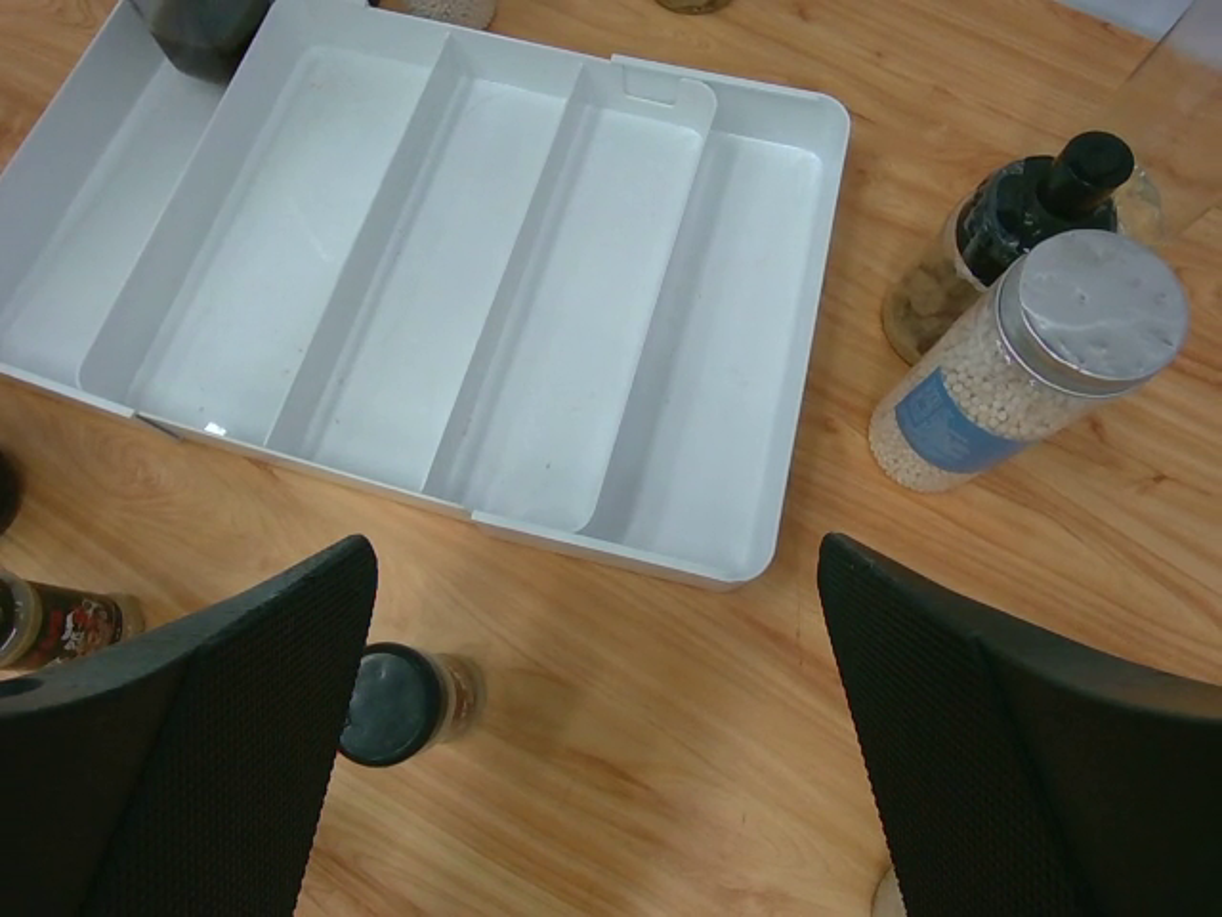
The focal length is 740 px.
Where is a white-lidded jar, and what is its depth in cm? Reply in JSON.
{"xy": [1083, 316], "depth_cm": 24.1}
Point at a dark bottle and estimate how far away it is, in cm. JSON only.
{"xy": [1037, 199], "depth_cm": 29.0}
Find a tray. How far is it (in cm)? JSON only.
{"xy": [489, 277], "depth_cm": 40.9}
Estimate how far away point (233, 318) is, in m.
0.404
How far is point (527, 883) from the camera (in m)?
0.328
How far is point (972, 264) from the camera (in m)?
0.313
